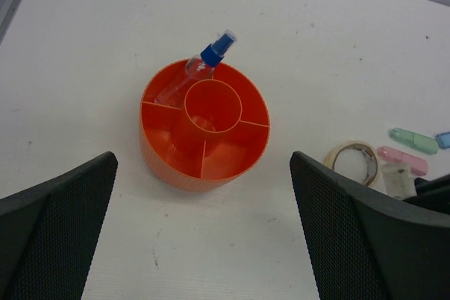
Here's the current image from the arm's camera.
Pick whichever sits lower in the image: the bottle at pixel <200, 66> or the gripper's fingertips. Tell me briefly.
In the image, the gripper's fingertips appear lower than the bottle at pixel <200, 66>.
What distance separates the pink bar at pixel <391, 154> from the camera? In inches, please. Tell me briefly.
18.2 inches or so.
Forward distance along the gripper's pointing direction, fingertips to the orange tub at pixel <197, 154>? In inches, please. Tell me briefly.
Something like 4.7 inches.
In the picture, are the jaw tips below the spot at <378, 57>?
Yes.
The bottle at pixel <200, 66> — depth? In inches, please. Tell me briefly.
Maybe 12.8 inches.
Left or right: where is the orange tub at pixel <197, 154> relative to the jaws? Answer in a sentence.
For the orange tub at pixel <197, 154>, it's left.
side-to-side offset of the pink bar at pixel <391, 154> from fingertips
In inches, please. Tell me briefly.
Maybe 11.5 inches to the right.
